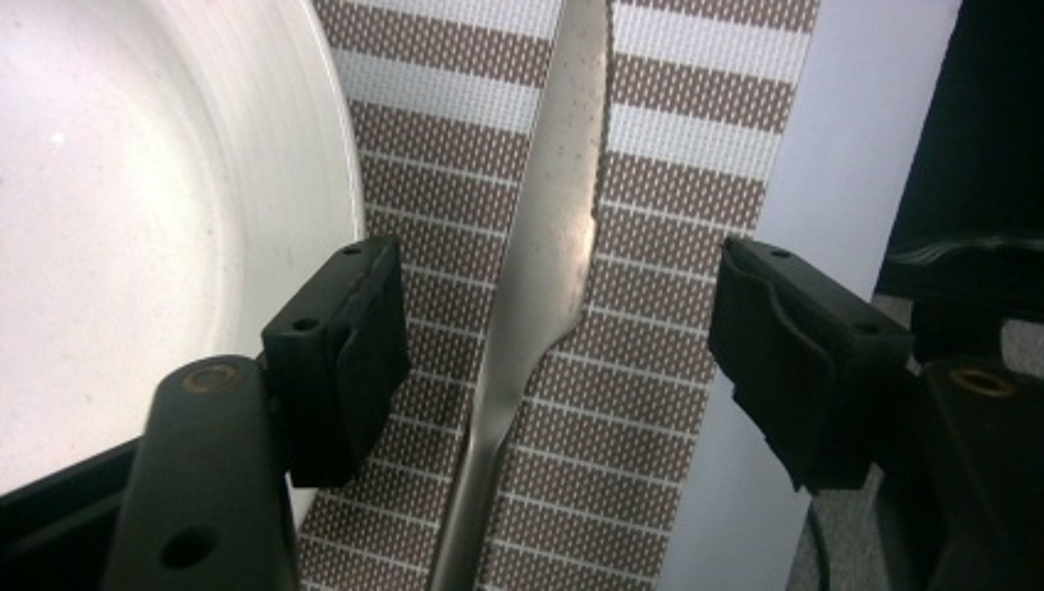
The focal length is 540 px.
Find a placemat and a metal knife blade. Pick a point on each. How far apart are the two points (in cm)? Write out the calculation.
Placemat: at (439, 60), depth ≈ 13.0 cm
Metal knife blade: at (535, 316), depth ≈ 13.2 cm
Gap in the image plane ≈ 6.7 cm
Depth gap = 13.2 − 13.0 = 0.2 cm
Total distance = √(gap in the image plane² + depth gap²) = √(6.7² + 0.2²) = 6.7 cm
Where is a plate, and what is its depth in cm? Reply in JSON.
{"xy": [183, 190], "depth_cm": 13.0}
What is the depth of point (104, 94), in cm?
13.1
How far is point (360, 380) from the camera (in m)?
0.078
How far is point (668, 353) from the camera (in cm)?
13.2
